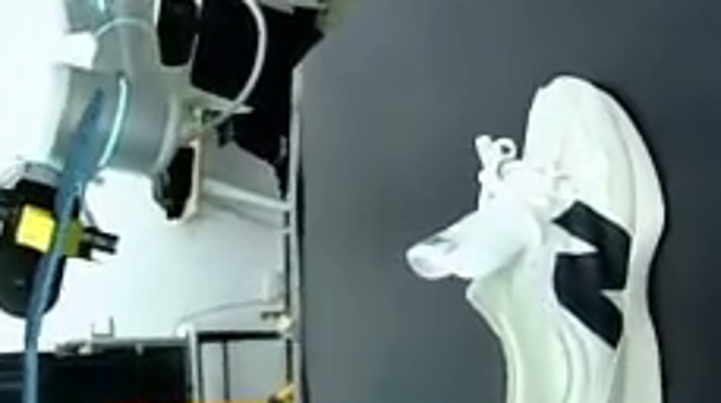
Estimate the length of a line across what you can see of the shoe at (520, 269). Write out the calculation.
Real span: about 17.2 cm
Opposite edges: (414, 269), (650, 269)
Span in the image = 650 - 414 = 236 px
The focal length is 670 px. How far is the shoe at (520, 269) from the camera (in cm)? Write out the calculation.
Depth = focal length * real span / span in the image = 670 * 17.2 / 236 = 48.8 cm
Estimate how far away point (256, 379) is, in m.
3.459
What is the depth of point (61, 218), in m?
0.387
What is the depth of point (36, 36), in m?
2.938
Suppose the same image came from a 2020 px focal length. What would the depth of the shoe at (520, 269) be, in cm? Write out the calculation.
Depth = focal length * real span / span in the image = 2020 * 17.2 / 236 = 147.2 cm
